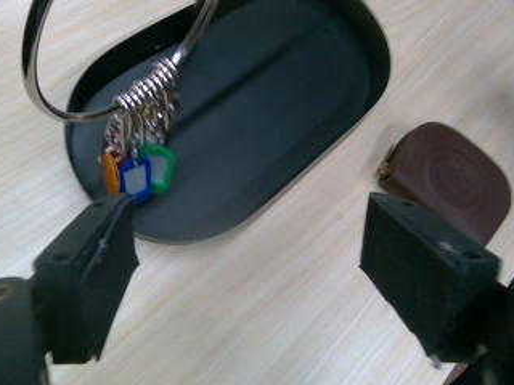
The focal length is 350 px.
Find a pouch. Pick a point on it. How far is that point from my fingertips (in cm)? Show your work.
Where the fingertips would meet: pixel (245, 215), depth ≈ 11.4 cm
Pouch: pixel (450, 175), depth ≈ 29.3 cm
Ahead = object depth − fingertip depth = 29.3 − 11.4 = 17.9 cm
Right of the fingertips ≈ 18.9 cm
Down from the fingertips ≈ -2.2 cm
Total distance = √(ahead² + right² + down²) = √(17.9² + 18.9² + (-2.2)²) = 26.1 cm
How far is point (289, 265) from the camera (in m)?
0.27
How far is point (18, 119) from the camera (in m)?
0.24
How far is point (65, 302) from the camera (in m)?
0.07
